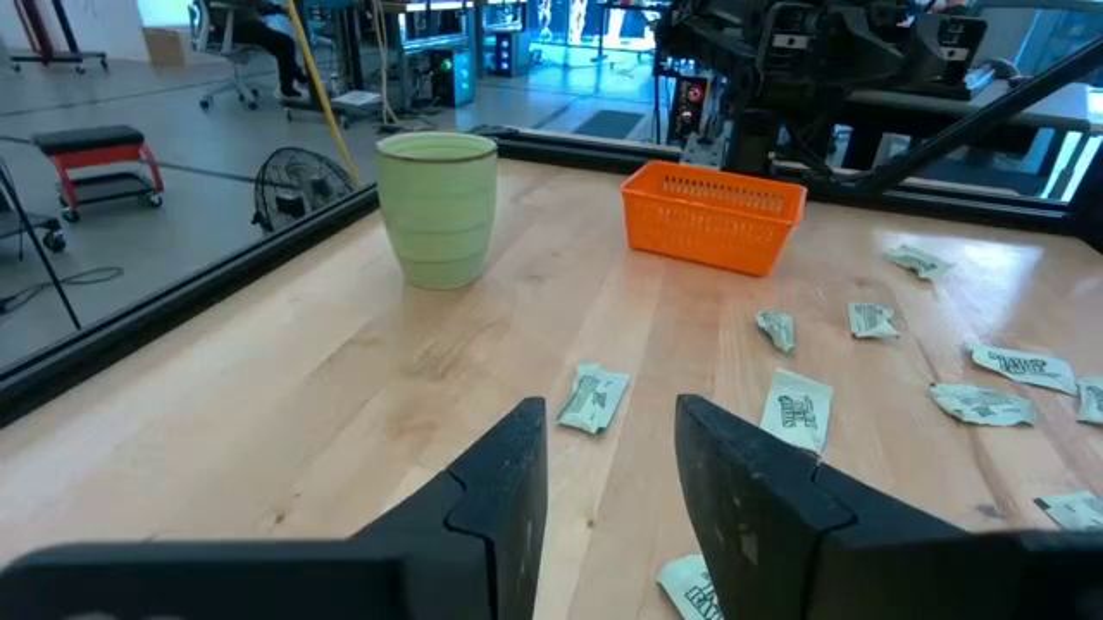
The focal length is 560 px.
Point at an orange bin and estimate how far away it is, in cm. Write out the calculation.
Pixel: (714, 217)
Endpoints: (625, 202), (788, 232)
Span in the image = √((788 - 625)² + (232 - 202)²) = 166 px
True span ≈ 13.4 cm
Depth = focal length · true span / span in the image = 560 · 13.4 / 166 = 45.2 cm
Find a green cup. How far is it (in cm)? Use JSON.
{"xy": [438, 166], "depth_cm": 36.7}
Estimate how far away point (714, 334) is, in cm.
39.0
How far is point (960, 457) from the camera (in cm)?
29.5
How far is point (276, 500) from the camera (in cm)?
25.1
